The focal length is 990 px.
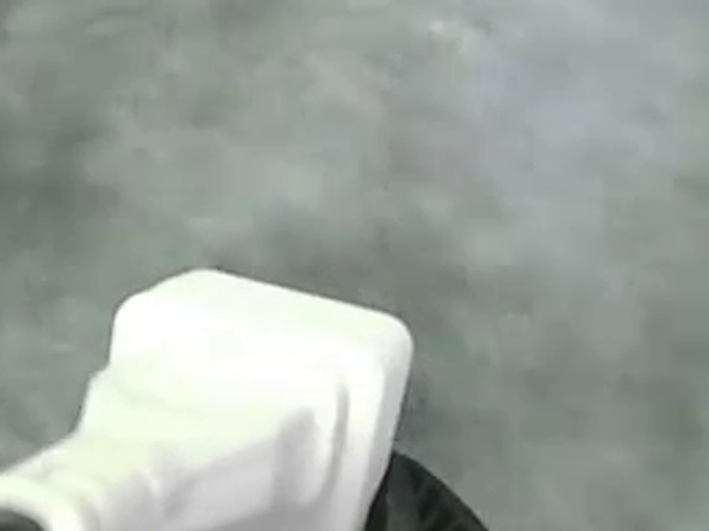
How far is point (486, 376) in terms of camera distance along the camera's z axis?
5.78 inches

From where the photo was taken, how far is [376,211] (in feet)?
0.469

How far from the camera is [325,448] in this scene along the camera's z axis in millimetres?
110

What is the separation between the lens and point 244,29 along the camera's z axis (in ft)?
0.452

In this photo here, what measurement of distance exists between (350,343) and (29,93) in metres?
0.058

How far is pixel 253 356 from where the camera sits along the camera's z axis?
112 millimetres

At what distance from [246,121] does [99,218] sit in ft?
0.081

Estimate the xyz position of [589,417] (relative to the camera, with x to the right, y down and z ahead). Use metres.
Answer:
(0.034, 0.022, 0.149)

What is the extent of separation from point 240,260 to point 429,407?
3.5cm

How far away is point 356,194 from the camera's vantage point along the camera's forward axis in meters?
0.142

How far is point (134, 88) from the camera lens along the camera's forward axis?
0.136m

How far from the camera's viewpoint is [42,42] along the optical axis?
0.134m

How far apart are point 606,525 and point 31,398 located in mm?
86

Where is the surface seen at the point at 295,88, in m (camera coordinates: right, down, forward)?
(-0.008, -0.024, 0.140)
